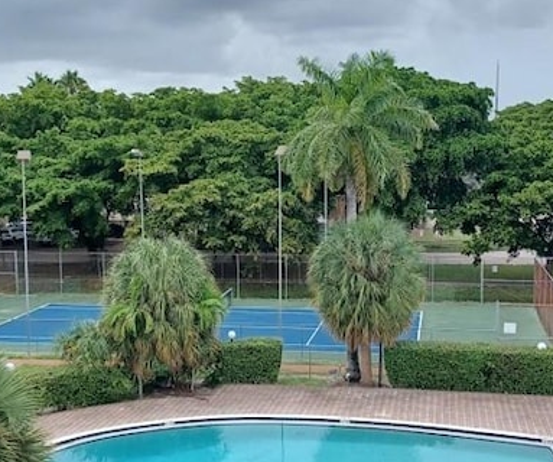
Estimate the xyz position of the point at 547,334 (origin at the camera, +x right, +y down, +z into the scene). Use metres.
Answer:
(9.33, 3.55, 28.58)

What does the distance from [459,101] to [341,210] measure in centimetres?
919

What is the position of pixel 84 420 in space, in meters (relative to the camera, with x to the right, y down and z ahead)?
(-4.49, 4.44, 19.50)

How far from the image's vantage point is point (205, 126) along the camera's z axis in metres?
41.7

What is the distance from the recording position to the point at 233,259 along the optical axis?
38.1 meters

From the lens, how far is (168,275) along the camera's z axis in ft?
66.4

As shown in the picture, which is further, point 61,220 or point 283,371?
point 61,220

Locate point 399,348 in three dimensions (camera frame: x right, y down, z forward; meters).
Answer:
(3.19, 3.06, 21.65)

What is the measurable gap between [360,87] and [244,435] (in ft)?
38.6

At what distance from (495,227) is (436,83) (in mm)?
8972

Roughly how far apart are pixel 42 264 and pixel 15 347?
18.7 meters

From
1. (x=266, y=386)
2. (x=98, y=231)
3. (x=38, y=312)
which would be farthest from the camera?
(x=98, y=231)

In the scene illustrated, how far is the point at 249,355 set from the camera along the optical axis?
73.4ft

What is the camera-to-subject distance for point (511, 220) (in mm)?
36349

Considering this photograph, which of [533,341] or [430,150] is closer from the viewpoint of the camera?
[533,341]

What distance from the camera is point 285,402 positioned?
20.9 m

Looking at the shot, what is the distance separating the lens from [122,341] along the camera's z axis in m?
20.3

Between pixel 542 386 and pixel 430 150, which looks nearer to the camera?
pixel 542 386

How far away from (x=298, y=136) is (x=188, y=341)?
8.97 m

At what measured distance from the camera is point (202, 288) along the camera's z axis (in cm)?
2086

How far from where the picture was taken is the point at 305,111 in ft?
153

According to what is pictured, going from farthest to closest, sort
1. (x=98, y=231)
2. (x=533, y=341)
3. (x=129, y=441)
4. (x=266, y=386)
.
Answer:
(x=98, y=231) > (x=533, y=341) > (x=266, y=386) > (x=129, y=441)

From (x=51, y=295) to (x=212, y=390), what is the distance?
18.1m
